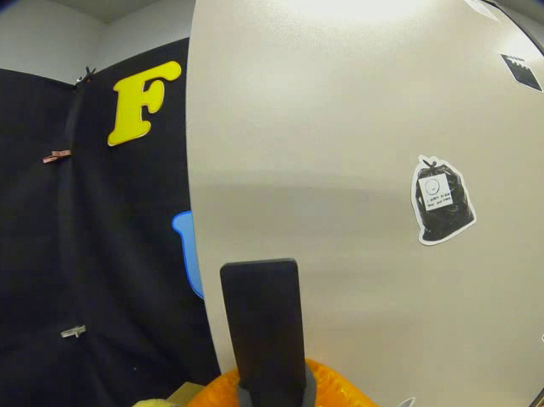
whats closer to the camera point (157, 319) or point (397, 138)
Answer in JSON.
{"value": "point (397, 138)"}
Measured from the camera, is point (137, 136) farther than point (288, 85)? Answer in JSON.
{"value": true}
Can you tell me which is farther away, point (156, 146) or point (479, 274)? Answer in JSON.
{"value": "point (156, 146)"}
What distance separates point (137, 136) from point (397, 91) (m)? Answer in JSON.
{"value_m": 1.015}
